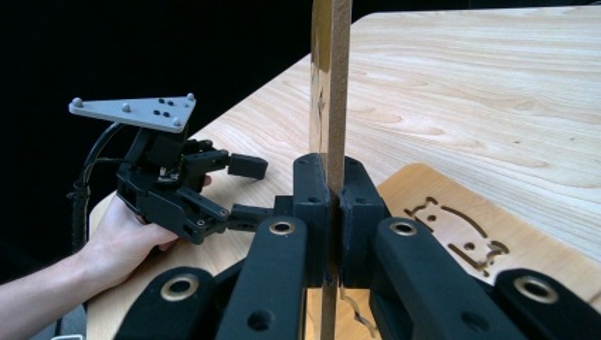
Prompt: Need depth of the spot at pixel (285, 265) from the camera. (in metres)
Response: Approximately 0.061 m.

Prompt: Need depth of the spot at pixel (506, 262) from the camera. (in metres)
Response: Approximately 0.174 m.

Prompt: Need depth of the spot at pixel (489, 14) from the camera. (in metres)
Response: Approximately 0.393 m.

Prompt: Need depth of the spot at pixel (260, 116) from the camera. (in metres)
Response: Approximately 0.446 m.

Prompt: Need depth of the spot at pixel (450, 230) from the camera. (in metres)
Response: Approximately 0.201 m.

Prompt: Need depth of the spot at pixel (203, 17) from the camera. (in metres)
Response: Approximately 0.878 m.

